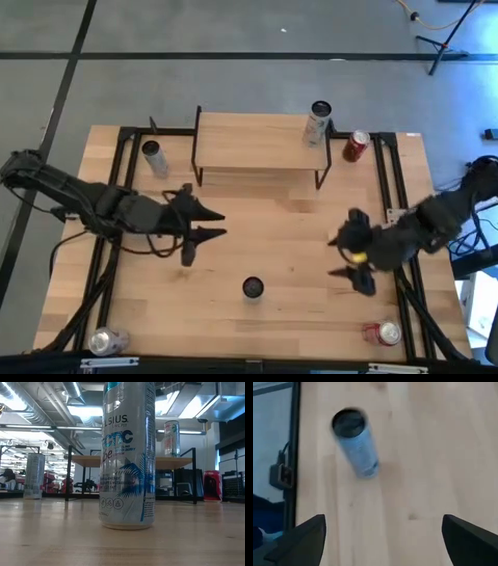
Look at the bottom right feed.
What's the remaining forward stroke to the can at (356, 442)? About 19.4 cm
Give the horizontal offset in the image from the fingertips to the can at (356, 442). Left 2.9 cm
